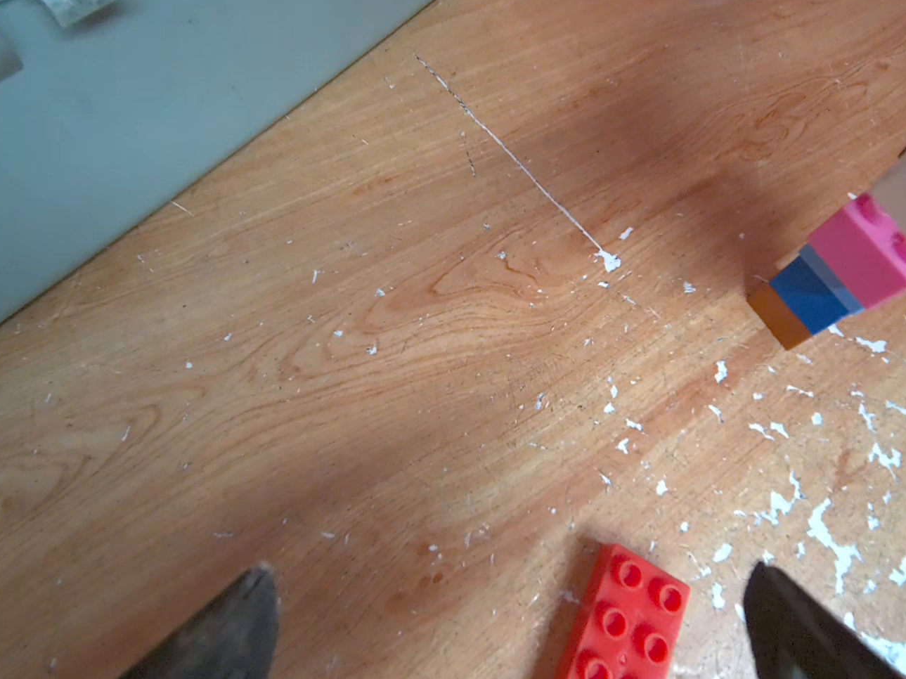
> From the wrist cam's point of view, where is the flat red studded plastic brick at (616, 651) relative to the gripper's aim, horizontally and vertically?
4.0cm to the right, 8.7cm down.
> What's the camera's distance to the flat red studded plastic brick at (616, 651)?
16.9cm.
